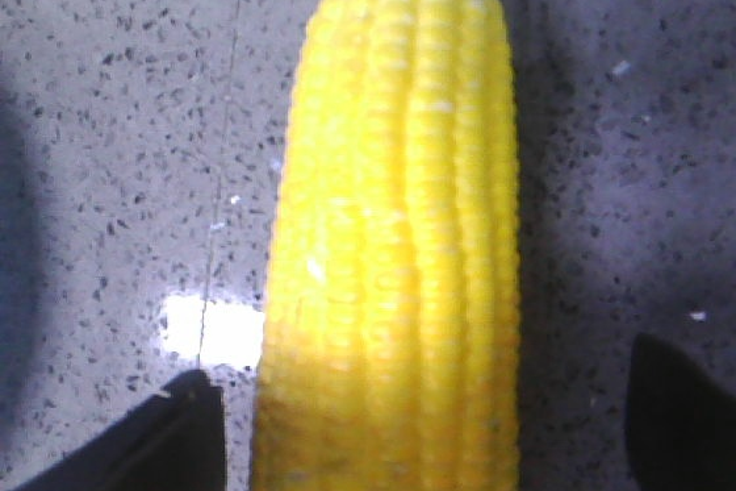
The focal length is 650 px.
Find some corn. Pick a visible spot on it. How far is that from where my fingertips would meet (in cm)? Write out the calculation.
Where the fingertips would meet: at (433, 412), depth ≈ 11.7 cm
Corn: at (384, 464), depth ≈ 10.2 cm
Ahead = object depth − fingertip depth = 10.2 − 11.7 = -1.5 cm
Right of the fingertips ≈ -0.8 cm
Down from the fingertips ≈ 0.4 cm
Total distance = √(ahead² + right² + down²) = √((-1.5)² + (-0.8)² + 0.4²) = 1.7 cm
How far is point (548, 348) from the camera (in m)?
0.144
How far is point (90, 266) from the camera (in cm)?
15.9
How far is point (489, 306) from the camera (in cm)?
10.9
